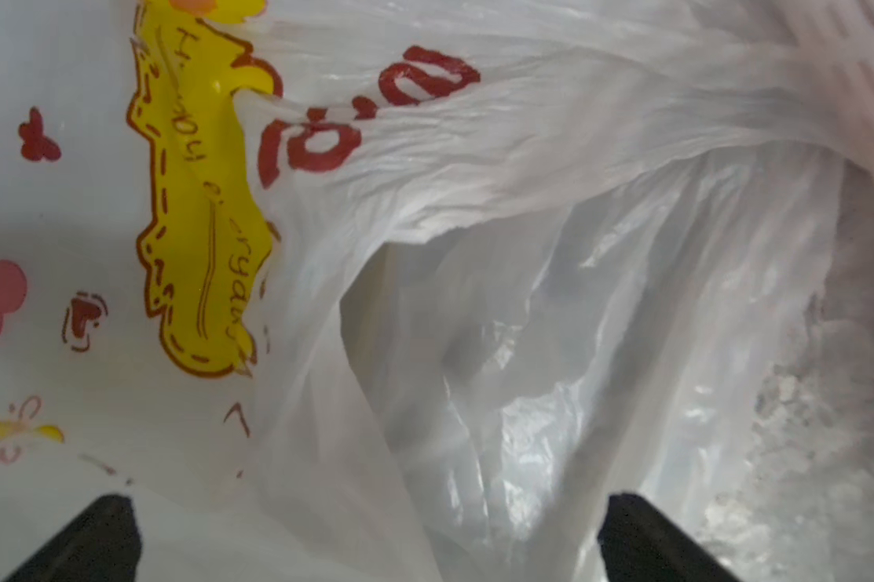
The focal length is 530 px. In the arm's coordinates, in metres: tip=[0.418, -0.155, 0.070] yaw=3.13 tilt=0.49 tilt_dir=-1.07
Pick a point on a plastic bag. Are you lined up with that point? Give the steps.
Plastic bag: at (73, 61)
Going straight down, the gripper lands at: (425, 409)
Gap right in the image ≈ -0.113 m
Gap up in the image ≈ 0.099 m
Image right, in the arm's axes = (cos(yaw), sin(yaw)) = (cos(3.13), sin(3.13)) = (-1.000, 0.012)
Image up, in the arm's axes = (-sin(yaw), cos(yaw)) = (-0.012, -1.000)
Move = gap right * image right + gap up * image up = -0.113 * (-1.000, 0.012) + 0.099 * (-0.012, -1.000) = (0.112, -0.100) m
Goal = tip + move = (0.418, -0.155) + (0.112, -0.100) = (0.530, -0.255) m
Length of the move = sqrt(0.112^2 + (-0.100)^2) = 0.150 m
Lined up (within 0.02 m)? 0.150 >= 0.02, so no
